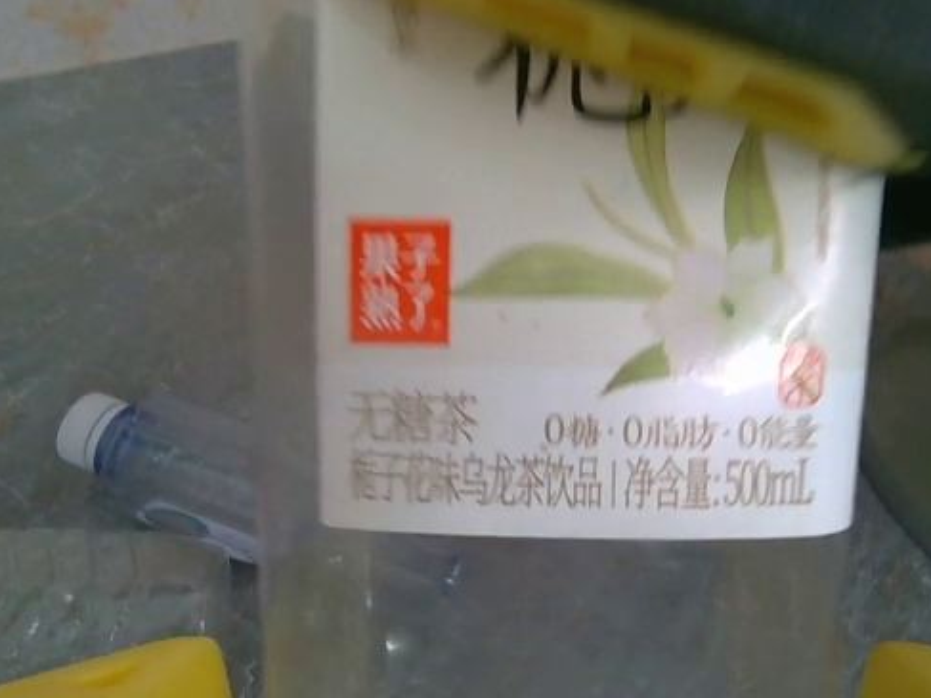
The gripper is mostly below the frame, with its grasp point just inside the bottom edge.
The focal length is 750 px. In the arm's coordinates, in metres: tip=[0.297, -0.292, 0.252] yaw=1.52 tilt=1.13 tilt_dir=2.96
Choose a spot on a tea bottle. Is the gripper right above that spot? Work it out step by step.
Tea bottle: at (562, 417)
Going straight down, the gripper lands: below the image
Gap right in the image ≈ -0.008 m
Gap up in the image ≈ 0.014 m
Image right, in the arm's axes = (cos(yaw), sin(yaw)) = (cos(1.52), sin(1.52)) = (0.051, 0.999)
Image up, in the arm's axes = (-sin(yaw), cos(yaw)) = (-0.999, 0.051)
Move = gap right × image right + gap up × image up = -0.008 × (0.051, 0.999) + 0.014 × (-0.999, 0.051) = (-0.014, -0.007) m
Target = tip + move = (0.297, -0.292) + (-0.014, -0.007) = (0.283, -0.299) m
Distance to move = √((-0.014)² + (-0.007)²) = 0.016 m
Lined up (within 0.02 m)? 0.016 < 0.02, so yes
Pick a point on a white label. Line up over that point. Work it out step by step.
White label: at (582, 320)
Going straight down, the gripper lands: below the image
Gap right in the image ≈ -0.008 m
Gap up in the image ≈ 0.021 m
Image right, in the arm's axes = (cos(yaw), sin(yaw)) = (cos(1.52), sin(1.52)) = (0.051, 0.999)
Image up, in the arm's axes = (-sin(yaw), cos(yaw)) = (-0.999, 0.051)
Move = gap right × image right + gap up × image up = -0.008 × (0.051, 0.999) + 0.021 × (-0.999, 0.051) = (-0.021, -0.007) m
Target = tip + move = (0.297, -0.292) + (-0.021, -0.007) = (0.276, -0.299) m
Distance to move = √((-0.021)² + (-0.007)²) = 0.022 m
Lined up to begin with (within 0.02 m)? 0.022 ≥ 0.02, so no
